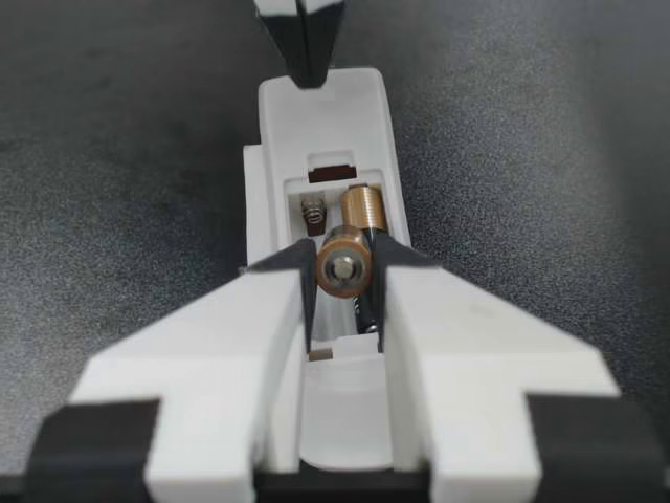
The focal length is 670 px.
Question: For this image, determine the depth of the black-and-copper cylindrical battery seen at [345, 261]. (in inches) A rough figure will do.
Answer: That's 5 inches.

Question: From where this photo was taken, how far away is the surface at [432, 21], in inches? A rough figure will do.
Answer: 11 inches, roughly.

Question: By what amount is the surface at [196, 250] deeper than the surface at [600, 394], in inches? A rough figure will do.
Answer: Depth difference is 7 inches.

Question: Compute the depth of the surface at [663, 50] in camera coordinates. (in inches) A rough figure will do.
Answer: 11 inches, roughly.

Question: whats closer to the camera the surface at [315, 342] or the surface at [113, 35]
Answer: The surface at [315, 342] is nearer the lens.

Question: What's the 3D distance the black-and-copper cylindrical battery seen at [345, 261] to the surface at [230, 311], in inches? A rough figure will do.
Answer: Close to 2 inches.

